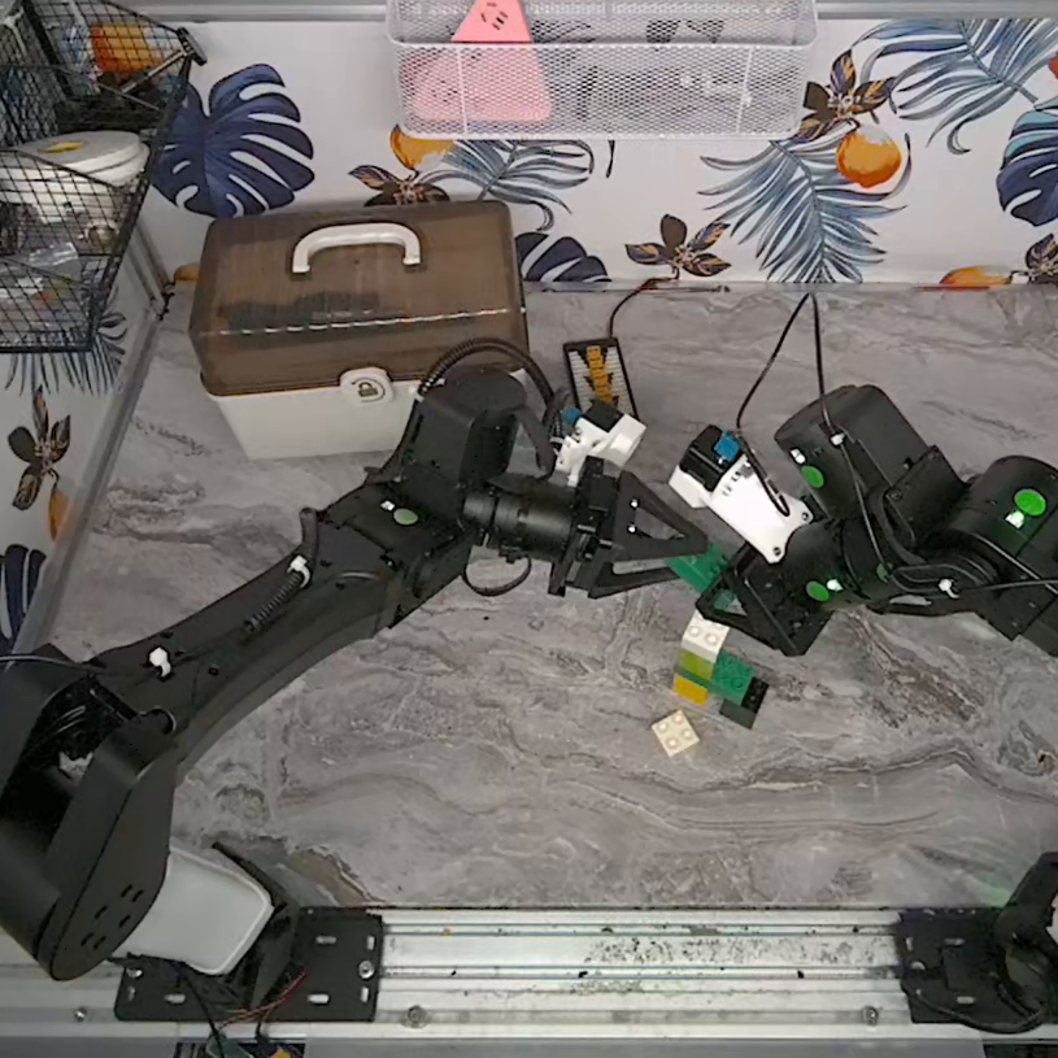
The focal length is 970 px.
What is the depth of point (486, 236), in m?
0.998
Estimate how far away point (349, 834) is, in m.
0.832
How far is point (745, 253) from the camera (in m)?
1.225
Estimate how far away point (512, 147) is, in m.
1.120
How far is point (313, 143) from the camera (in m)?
1.116
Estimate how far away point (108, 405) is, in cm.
117.1
